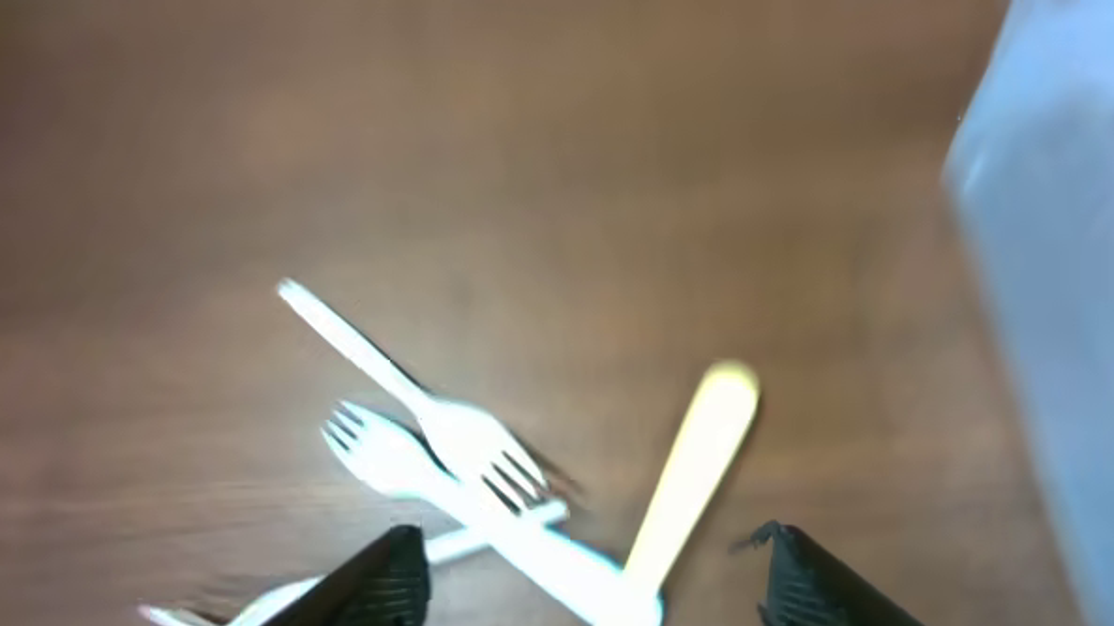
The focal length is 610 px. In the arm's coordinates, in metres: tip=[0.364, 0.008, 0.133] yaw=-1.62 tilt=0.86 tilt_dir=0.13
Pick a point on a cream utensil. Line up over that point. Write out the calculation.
Cream utensil: pixel (685, 469)
Where the gripper would land: (670, 574)
Gap right in the picture: about 0.007 m
Gap up in the picture: about 0.037 m
Picture right, in the arm's axes = (cos(yaw), sin(yaw)) = (cos(-1.62), sin(-1.62)) = (-0.049, -0.999)
Picture up, in the arm's axes = (-sin(yaw), cos(yaw)) = (0.999, -0.049)
Move = gap right * picture right + gap up * picture up = 0.007 * (-0.049, -0.999) + 0.037 * (0.999, -0.049) = (0.037, -0.009) m
Target = tip + move = (0.364, 0.008) + (0.037, -0.009) = (0.401, -0.001) m
Distance to move = sqrt(0.037^2 + (-0.009)^2) = 0.038 m
Lined up already (within 0.02 m)? 0.038 >= 0.02, so no
